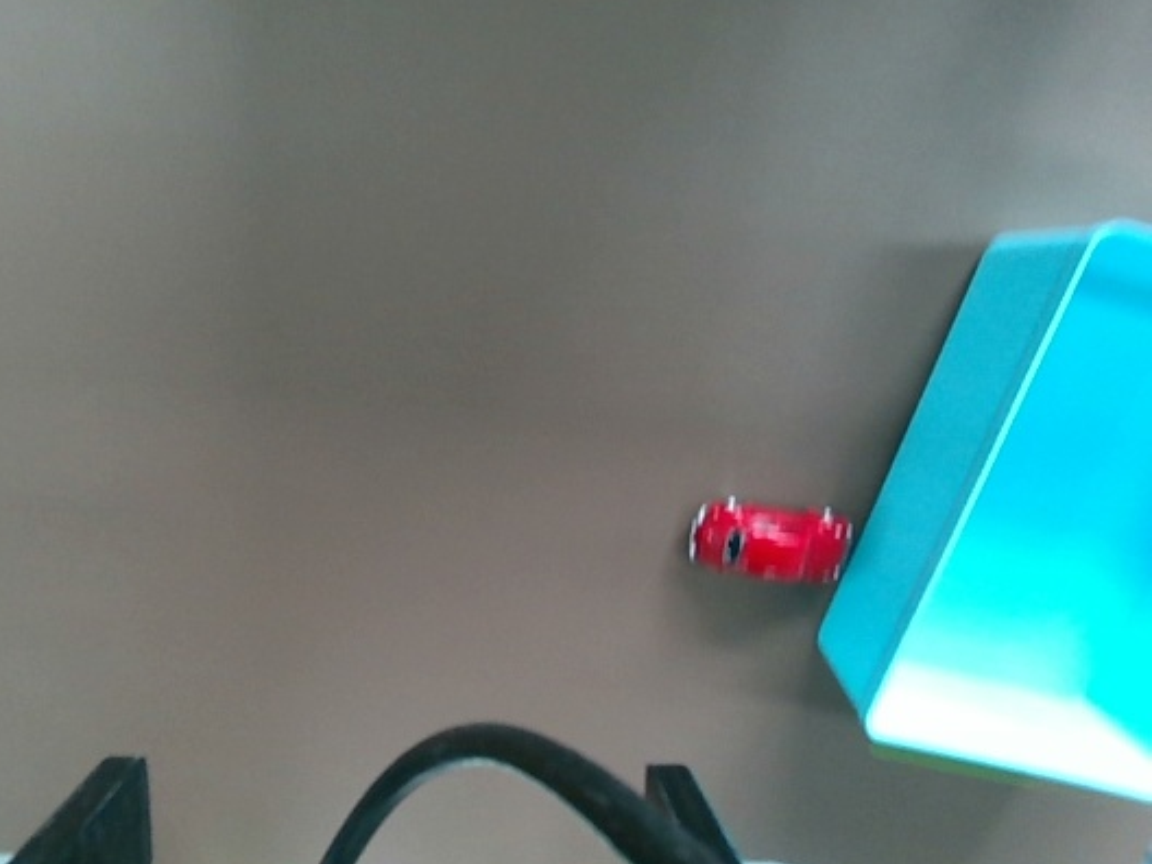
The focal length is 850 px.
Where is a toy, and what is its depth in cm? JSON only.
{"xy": [766, 542], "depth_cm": 47.7}
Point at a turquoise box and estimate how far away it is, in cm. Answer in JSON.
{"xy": [943, 535], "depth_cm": 41.3}
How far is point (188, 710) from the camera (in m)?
0.554
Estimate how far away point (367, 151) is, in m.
0.430
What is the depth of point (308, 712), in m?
0.556
